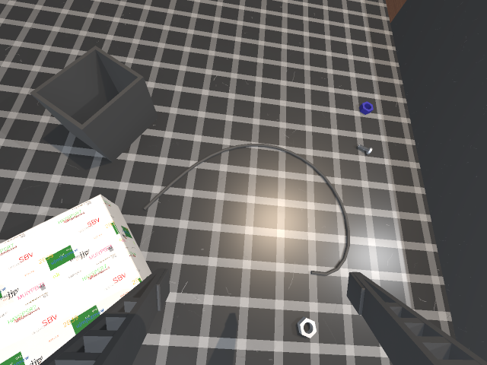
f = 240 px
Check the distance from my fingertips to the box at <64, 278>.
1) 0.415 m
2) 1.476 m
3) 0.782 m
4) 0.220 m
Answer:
4
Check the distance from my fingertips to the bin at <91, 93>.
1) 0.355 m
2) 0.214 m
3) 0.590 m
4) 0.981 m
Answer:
1
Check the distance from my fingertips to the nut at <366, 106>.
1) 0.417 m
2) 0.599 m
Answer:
1
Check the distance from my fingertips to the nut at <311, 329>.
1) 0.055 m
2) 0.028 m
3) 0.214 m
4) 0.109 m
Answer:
3
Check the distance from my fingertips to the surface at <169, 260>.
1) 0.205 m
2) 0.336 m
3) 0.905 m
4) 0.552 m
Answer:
1
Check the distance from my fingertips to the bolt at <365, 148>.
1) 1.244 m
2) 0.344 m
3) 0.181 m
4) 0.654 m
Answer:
2
